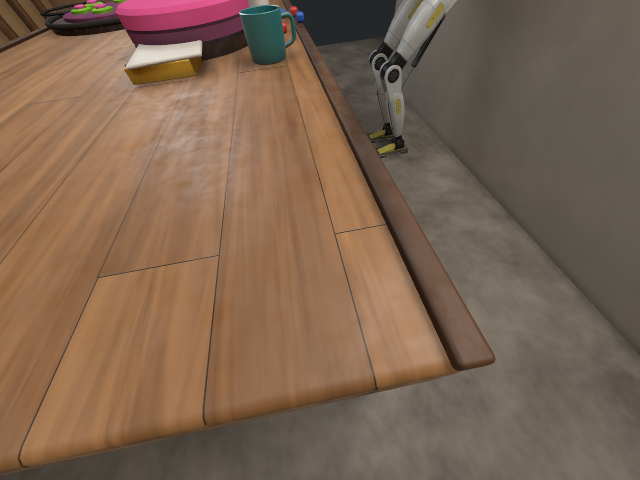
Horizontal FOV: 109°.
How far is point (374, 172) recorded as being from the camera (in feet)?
0.979

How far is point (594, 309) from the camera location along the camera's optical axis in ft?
3.087

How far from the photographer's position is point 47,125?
48.3 centimetres

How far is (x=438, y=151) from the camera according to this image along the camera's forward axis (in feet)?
5.382

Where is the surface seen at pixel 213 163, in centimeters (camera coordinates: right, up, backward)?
(-16.6, 11.9, -35.7)

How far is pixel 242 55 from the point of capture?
67.3 cm

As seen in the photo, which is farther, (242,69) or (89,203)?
(242,69)

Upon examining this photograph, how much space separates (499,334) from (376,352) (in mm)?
1028

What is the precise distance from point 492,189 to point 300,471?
1607mm

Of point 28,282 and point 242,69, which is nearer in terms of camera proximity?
point 28,282

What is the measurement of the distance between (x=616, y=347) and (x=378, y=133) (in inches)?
65.16

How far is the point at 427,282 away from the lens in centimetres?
20.4

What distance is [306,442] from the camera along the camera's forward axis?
2.495ft

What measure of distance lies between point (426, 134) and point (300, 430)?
1.987 metres

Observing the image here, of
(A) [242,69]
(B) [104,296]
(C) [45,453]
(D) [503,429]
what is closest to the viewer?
(C) [45,453]

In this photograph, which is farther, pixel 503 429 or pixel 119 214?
pixel 503 429

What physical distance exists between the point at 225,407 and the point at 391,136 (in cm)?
193.1

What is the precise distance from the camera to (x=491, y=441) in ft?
2.396

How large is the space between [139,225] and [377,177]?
307 millimetres

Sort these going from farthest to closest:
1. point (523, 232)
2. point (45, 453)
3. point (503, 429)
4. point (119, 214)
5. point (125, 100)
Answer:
1. point (523, 232)
2. point (503, 429)
3. point (125, 100)
4. point (119, 214)
5. point (45, 453)

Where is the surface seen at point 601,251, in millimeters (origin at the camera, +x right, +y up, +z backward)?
(1095, -45, -892)

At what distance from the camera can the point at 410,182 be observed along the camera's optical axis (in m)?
1.470

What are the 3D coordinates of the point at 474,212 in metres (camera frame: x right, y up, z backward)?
(0.868, 0.154, -1.287)
